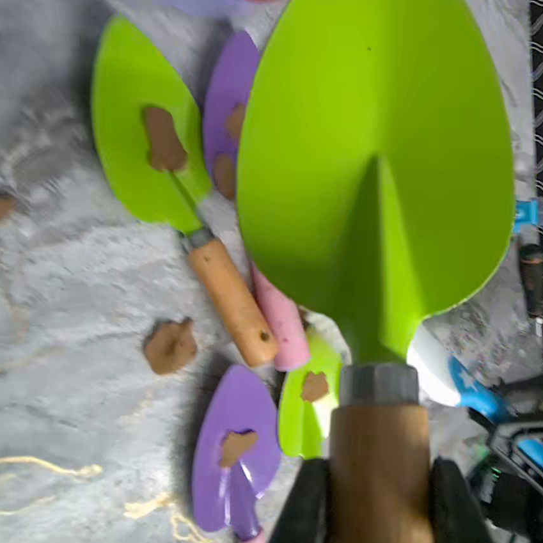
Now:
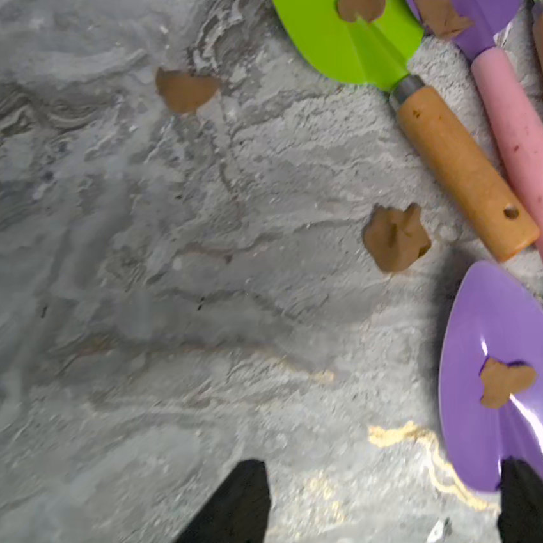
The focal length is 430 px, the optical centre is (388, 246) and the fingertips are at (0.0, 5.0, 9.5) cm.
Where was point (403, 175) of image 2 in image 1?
[182, 295]
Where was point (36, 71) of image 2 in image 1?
out of view
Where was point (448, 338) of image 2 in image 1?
[206, 420]
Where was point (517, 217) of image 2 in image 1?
[268, 339]
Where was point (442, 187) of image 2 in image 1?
[212, 306]
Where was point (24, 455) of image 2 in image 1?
out of view
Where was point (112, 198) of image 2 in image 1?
out of view
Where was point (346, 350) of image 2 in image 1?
[114, 443]
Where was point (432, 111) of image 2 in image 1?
[218, 259]
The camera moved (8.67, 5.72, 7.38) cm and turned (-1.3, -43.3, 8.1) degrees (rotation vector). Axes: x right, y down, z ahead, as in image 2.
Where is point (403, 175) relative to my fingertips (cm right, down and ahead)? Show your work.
Same point in image 1: (182, 295)
Lens distortion: small
With the camera's turn undone = (182, 295) rotated by (1.3, 43.3, -8.1) degrees = (532, 286)
Disparity in x = 532 - 403 = 129 px
Pixels from centre = 532 - 388 = 144 px
Depth = (focal length · move right - pixels from centre · move ahead) / disparity = (430 · 8.67 - 144 · 7.38) / 129 = (3728.1 - 1062.72) / 129 = 2665.38 / 129 = 20.7 cm
Right of the camera ≈ 0.7 cm
Down from the camera ≈ -3.2 cm
From the fingertips = (right, down, depth) - fingertips = (0.7, -3.2, 20.7) - (0.0, 5.0, 9.5) = (0.7, -8.2, 11.2) cm
Between the fingers? no
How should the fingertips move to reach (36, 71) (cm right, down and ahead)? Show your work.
Same point in image 1: out of view, so can't triangulate
Depth by eye ≈ 18.6 cm
Right of the camera ≈ -15.3 cm
Down from the camera ≈ -7.1 cm
From the fingertips = (right, down, depth) - fingertips = (-15.3, -7.1, 18.6) - (0.0, 5.0, 9.5) = (-15.3, -12.1, 9.1) cm
Between the fingers? no
